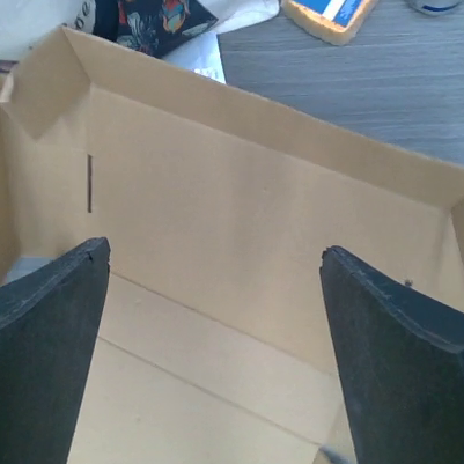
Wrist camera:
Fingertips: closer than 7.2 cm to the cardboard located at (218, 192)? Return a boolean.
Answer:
false
